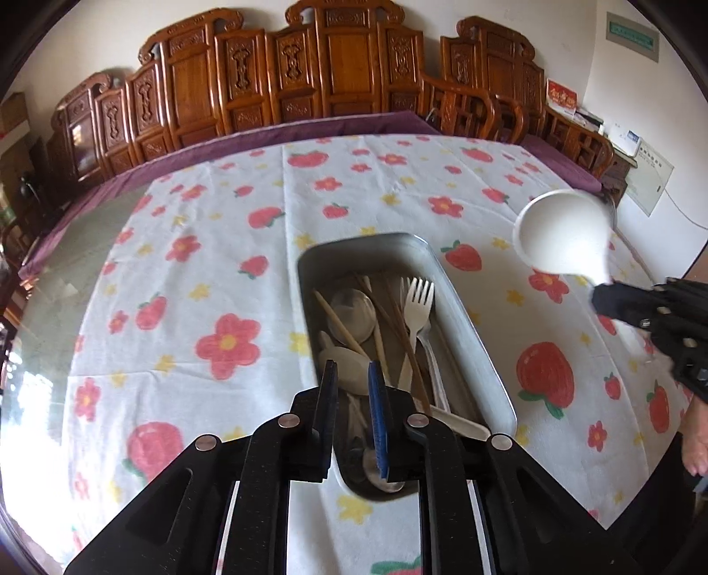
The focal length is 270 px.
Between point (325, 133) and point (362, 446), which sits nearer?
point (362, 446)

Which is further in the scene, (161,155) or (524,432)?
(161,155)

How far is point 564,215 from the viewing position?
3.87 inches

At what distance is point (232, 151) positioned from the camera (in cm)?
78.2

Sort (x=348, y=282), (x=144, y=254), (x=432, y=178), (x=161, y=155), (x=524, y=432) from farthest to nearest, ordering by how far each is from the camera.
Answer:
(x=161, y=155) > (x=432, y=178) > (x=144, y=254) > (x=348, y=282) > (x=524, y=432)

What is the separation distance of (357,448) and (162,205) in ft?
1.71

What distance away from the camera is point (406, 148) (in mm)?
504

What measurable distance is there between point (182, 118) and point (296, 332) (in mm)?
1242

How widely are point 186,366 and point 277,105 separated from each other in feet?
3.76

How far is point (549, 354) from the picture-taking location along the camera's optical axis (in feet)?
0.75

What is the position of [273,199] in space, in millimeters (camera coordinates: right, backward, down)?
(-122, -382, -155)

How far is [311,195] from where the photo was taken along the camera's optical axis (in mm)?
383

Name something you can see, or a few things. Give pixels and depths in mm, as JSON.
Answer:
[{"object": "white fork", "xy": [418, 301], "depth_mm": 251}, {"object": "grey metal tray", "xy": [460, 312], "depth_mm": 202}, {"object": "tablecloth", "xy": [199, 274], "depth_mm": 292}, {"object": "spoon", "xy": [562, 235], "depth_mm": 107}]

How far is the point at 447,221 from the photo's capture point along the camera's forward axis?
0.35 metres

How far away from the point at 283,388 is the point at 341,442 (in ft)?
0.22

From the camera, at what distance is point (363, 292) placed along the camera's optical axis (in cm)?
27.0

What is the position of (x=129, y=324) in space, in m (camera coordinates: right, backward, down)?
(-0.273, -0.247, 0.029)

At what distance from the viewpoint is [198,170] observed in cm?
47.8
